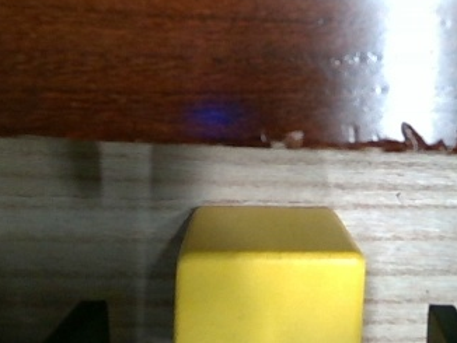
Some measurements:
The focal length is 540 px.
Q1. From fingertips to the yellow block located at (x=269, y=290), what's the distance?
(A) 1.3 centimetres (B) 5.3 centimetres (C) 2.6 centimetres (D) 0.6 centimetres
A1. C

